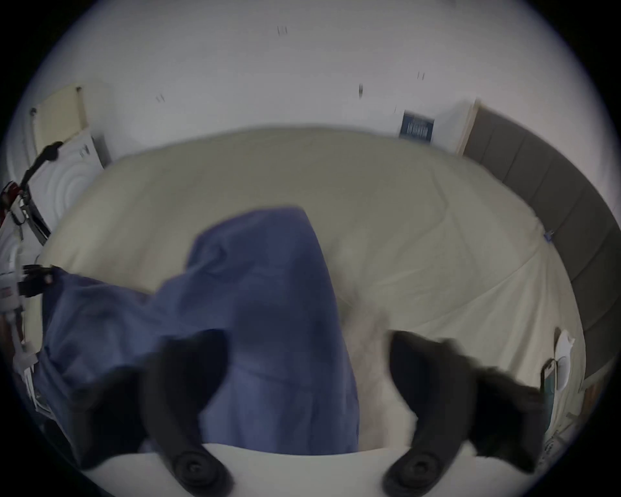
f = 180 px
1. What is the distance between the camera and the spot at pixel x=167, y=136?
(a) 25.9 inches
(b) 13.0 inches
a
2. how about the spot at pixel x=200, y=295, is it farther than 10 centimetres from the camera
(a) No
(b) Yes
b
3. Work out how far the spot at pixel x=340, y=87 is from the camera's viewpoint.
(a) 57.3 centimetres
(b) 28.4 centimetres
a
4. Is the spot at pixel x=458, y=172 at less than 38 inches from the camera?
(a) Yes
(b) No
a
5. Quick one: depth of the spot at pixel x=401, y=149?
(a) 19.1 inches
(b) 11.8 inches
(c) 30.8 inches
a
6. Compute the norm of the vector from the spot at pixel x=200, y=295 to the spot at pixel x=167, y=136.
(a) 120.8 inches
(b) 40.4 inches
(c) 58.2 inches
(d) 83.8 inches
b
